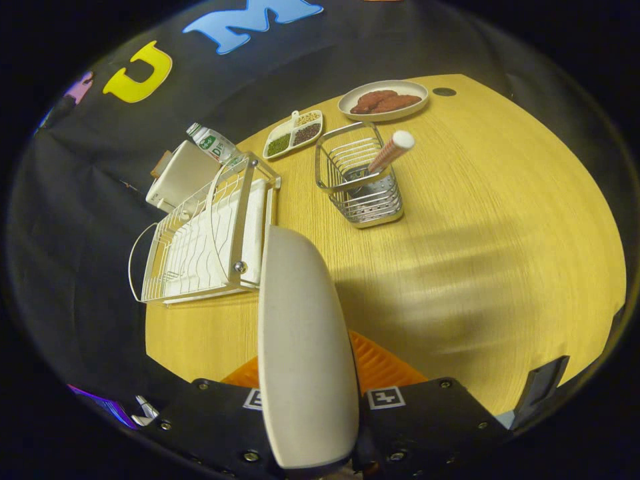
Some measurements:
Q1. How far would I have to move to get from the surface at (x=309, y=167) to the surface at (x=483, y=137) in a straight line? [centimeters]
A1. 31.6

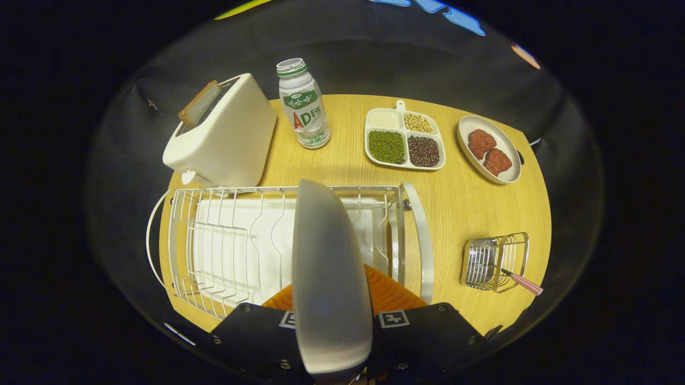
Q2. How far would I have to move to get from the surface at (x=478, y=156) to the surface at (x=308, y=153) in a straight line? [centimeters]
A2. 35.9

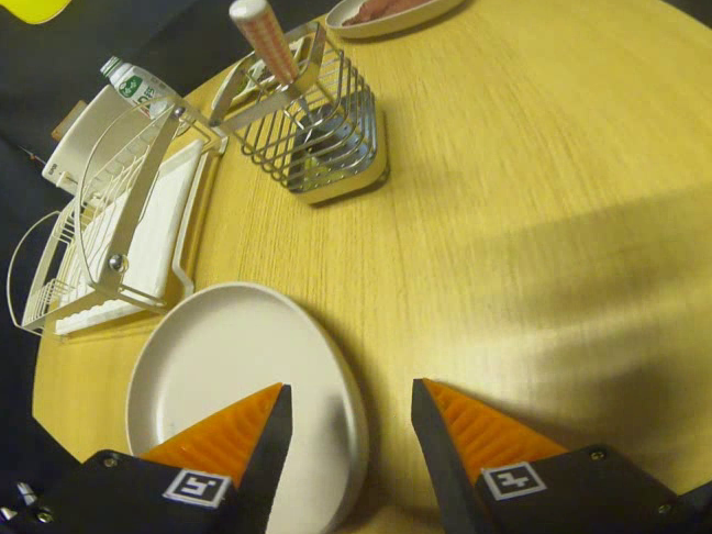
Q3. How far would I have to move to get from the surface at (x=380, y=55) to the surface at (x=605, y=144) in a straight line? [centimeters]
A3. 26.9

